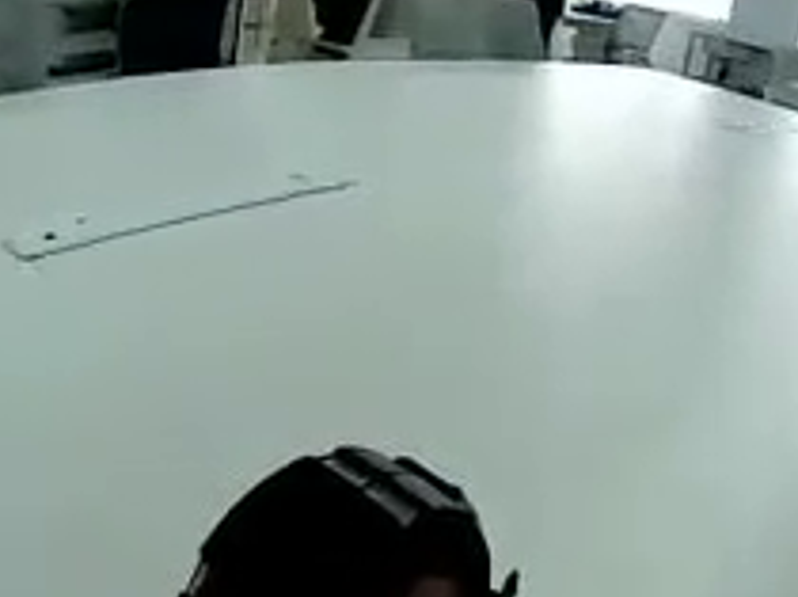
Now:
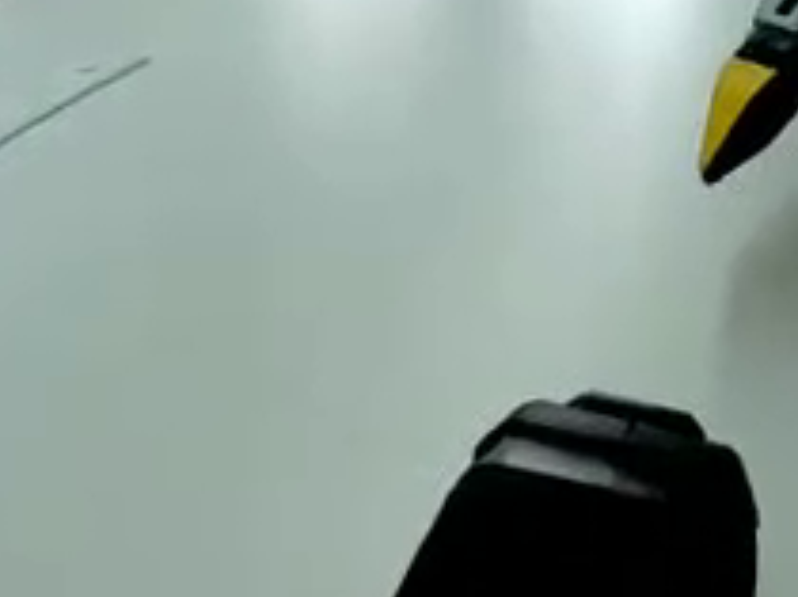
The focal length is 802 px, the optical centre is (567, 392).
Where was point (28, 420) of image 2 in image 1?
[166, 404]
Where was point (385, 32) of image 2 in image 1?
[559, 215]
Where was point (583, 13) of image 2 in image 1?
[738, 237]
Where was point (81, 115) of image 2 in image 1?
[291, 212]
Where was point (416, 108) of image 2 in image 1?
[546, 283]
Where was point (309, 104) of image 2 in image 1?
[465, 258]
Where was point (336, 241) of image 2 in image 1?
[430, 363]
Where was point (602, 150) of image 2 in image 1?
[675, 352]
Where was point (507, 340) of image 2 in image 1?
[511, 462]
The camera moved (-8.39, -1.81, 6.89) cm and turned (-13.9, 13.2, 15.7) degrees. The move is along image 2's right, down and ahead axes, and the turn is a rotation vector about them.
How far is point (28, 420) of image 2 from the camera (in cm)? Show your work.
Same point in image 1: (166, 404)
Lens distortion: too large to triangulate
Depth ~ 20.8 cm
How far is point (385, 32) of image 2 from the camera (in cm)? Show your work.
Same point in image 1: (559, 215)
Lens distortion: too large to triangulate
Depth ~ 52.1 cm
